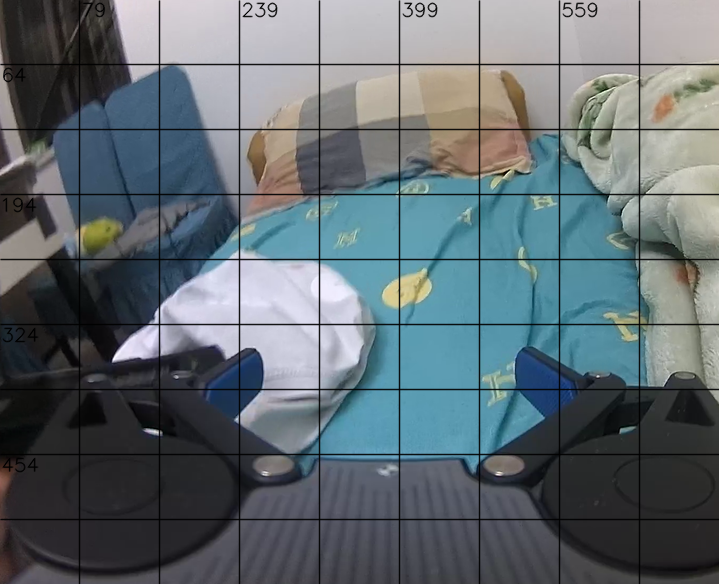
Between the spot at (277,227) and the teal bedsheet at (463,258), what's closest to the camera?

The teal bedsheet at (463,258).

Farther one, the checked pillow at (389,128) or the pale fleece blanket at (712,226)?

The checked pillow.

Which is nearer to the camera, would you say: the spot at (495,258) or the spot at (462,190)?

The spot at (495,258).

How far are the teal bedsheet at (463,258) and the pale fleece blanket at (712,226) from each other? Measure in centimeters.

About 36.4 cm.

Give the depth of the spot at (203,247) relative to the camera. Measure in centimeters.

About 104.0 cm.

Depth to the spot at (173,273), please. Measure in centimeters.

About 102.7 cm.

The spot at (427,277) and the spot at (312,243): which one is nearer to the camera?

The spot at (427,277).

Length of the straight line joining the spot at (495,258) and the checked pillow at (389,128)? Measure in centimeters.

About 55.5 cm.

